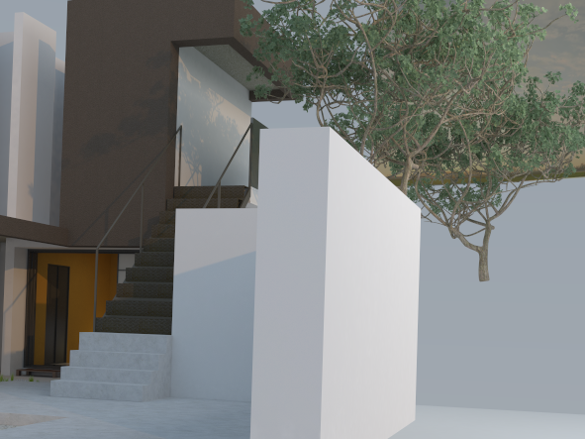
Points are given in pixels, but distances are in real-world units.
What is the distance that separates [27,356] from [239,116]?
18.3ft

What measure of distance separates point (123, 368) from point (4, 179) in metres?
6.27

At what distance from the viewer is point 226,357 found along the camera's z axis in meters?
10.1

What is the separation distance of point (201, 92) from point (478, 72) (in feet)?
16.1

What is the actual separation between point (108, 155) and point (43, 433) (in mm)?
7032

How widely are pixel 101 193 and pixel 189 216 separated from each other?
10.6ft

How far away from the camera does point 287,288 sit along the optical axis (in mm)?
5806

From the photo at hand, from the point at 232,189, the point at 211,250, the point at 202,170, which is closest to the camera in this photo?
the point at 211,250

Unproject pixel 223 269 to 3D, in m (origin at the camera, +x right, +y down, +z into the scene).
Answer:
(-0.81, 0.58, 10.26)

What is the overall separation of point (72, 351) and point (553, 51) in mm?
16651

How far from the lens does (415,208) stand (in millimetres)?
9454

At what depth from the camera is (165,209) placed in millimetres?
12944

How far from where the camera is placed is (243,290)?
1015 cm

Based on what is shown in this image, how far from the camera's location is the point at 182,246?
10.4 meters

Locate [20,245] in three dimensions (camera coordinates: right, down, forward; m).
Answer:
(-4.32, 0.41, 13.90)

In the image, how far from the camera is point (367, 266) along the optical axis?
23.2 feet

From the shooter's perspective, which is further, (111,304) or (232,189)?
(232,189)

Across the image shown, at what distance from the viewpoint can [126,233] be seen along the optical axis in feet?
42.8

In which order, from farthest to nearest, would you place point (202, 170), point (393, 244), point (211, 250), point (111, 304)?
1. point (202, 170)
2. point (111, 304)
3. point (211, 250)
4. point (393, 244)

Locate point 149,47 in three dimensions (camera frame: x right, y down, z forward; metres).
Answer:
(-2.12, -2.54, 13.28)

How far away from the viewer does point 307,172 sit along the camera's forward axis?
586 cm

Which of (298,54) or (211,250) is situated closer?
(211,250)

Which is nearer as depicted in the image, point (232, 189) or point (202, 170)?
point (232, 189)
